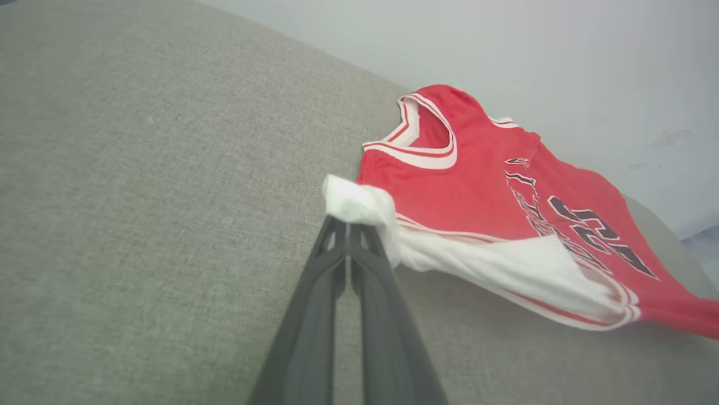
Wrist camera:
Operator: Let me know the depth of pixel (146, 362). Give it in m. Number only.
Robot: 0.114
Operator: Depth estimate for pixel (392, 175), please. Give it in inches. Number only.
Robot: 9.4
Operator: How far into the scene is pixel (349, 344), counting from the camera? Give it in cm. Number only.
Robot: 14.8
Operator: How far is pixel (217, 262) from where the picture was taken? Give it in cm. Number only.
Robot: 14.8
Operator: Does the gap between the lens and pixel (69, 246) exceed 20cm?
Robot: No
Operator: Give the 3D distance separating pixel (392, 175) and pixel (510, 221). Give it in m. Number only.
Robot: 0.121
